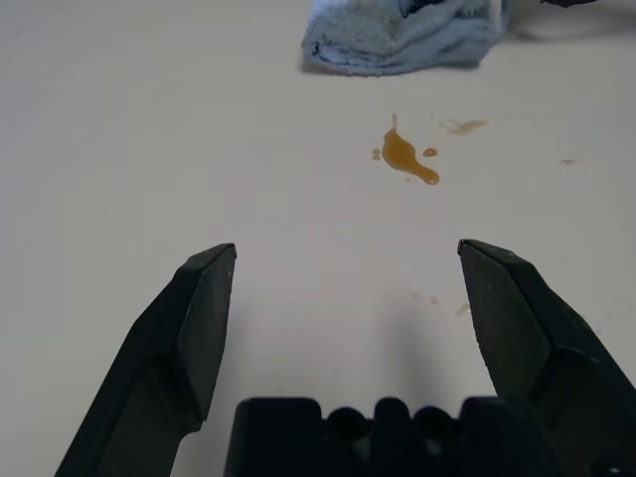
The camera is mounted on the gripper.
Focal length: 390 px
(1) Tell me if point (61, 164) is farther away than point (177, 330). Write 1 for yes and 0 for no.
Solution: 1
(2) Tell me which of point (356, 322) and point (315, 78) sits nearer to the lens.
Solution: point (356, 322)
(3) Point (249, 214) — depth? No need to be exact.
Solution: 22 cm
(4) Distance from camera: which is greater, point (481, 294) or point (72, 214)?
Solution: point (72, 214)
